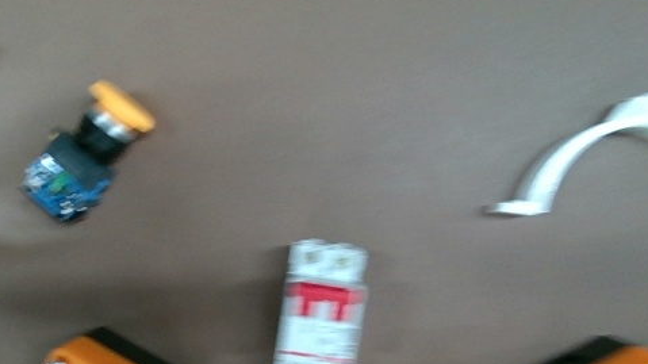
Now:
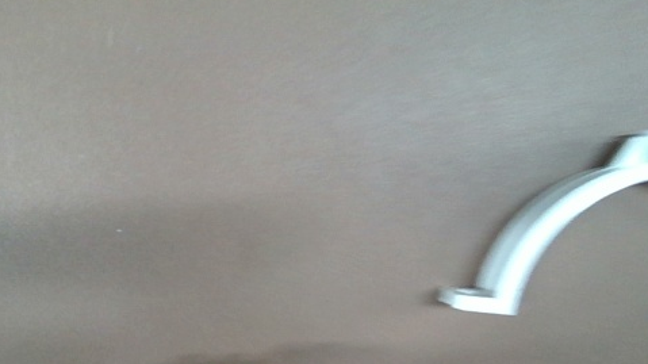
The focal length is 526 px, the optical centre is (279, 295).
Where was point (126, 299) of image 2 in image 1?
[277, 202]
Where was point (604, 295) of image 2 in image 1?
[605, 213]
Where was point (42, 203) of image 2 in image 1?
[229, 134]
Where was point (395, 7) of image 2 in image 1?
[467, 16]
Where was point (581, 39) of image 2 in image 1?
[588, 39]
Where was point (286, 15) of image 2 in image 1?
[396, 19]
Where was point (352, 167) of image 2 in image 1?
[434, 118]
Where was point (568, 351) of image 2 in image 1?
[580, 253]
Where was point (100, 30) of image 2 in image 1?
[278, 25]
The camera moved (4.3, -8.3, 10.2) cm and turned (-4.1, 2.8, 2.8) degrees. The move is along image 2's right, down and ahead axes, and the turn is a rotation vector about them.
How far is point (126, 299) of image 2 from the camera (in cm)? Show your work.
Same point in image 1: (277, 202)
Lens distortion: small
Without the rotation = (277, 202) rotated by (4.1, -2.8, -2.8) degrees = (245, 163)
Disparity in y = 163 - 299 = -136 px
Pixels from centre = 163 - 295 = -132 px
Depth = (focal length * move down - pixels from centre * move ahead) / disparity = (526 * (-8.3) - (-132) * 10.2) / (-136) = (-4365.8 - (-1346.4)) / (-136) = -3019.4 / (-136) = 22.2 cm
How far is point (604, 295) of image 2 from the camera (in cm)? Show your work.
Same point in image 1: (605, 213)
Lens distortion: small
Without the rotation = (605, 213) rotated by (4.1, -2.8, -2.8) degrees = (570, 162)
Disparity in y = 162 - 295 = -133 px
Pixels from centre = 162 - 295 = -133 px
Depth = (focal length * move down - pixels from centre * move ahead) / disparity = (526 * (-8.3) - (-133) * 10.2) / (-133) = (-4365.8 - (-1356.6)) / (-133) = -3009.2 / (-133) = 22.6 cm
